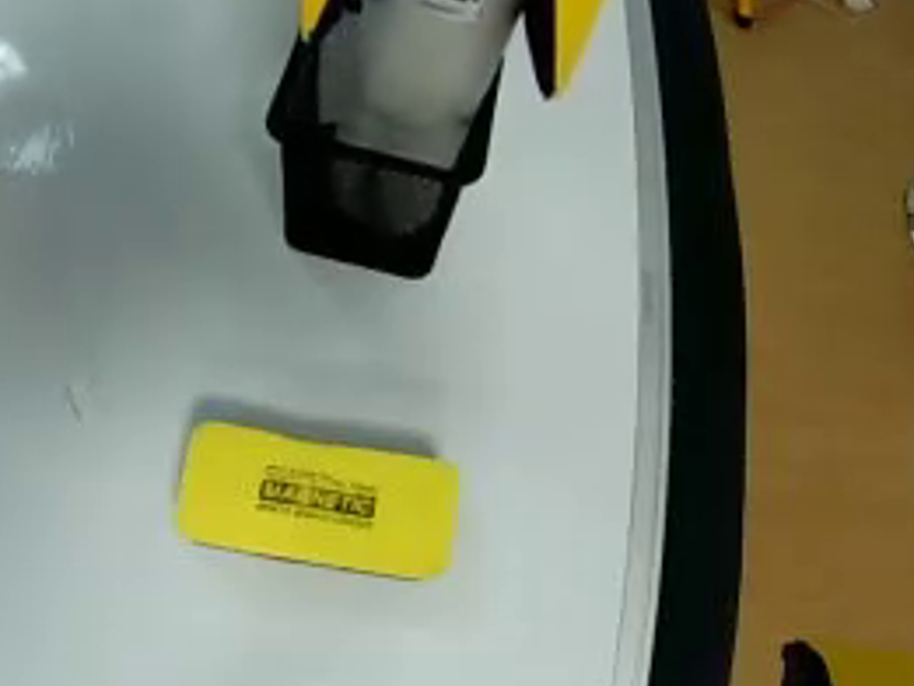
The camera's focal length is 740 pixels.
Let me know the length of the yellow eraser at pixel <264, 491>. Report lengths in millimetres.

108 mm.

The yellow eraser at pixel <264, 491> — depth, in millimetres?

283 mm.

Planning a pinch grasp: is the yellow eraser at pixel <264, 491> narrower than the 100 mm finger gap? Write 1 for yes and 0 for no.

1

